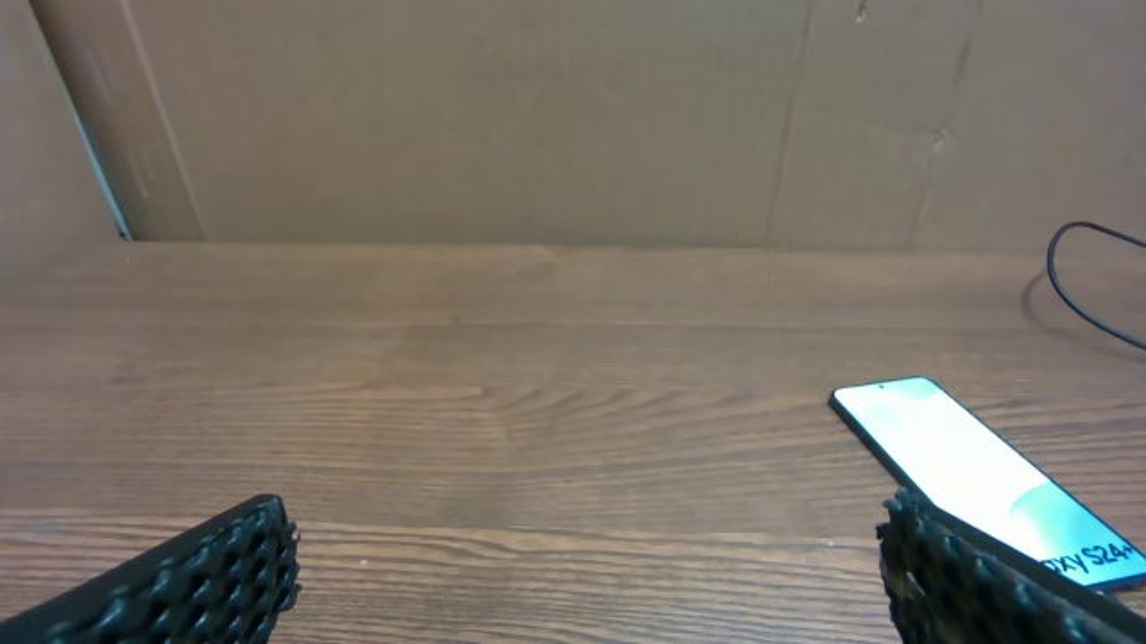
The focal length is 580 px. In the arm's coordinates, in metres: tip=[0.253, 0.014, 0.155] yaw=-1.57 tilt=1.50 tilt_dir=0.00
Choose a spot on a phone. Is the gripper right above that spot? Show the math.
Phone: at (969, 455)
Going straight down, the gripper lands: below the picture
Offset right in the picture ≈ 0.226 m
Offset up in the picture ≈ 0.184 m
Picture right, in the arm's axes = (cos(yaw), sin(yaw)) = (cos(-1.57), sin(-1.57)) = (0.001, -1.000)
Picture up, in the arm's axes = (-sin(yaw), cos(yaw)) = (1.000, 0.001)
Move = offset right · picture right + offset up · picture up = 0.226 · (0.001, -1.000) + 0.184 · (1.000, 0.001) = (0.184, -0.226) m
Goal = tip + move = (0.253, 0.014) + (0.184, -0.226) = (0.437, -0.212) m
Length of the move = √(0.184² + (-0.226)²) = 0.291 m
Lined up (within 0.02 m)? 0.291 ≥ 0.02, so no
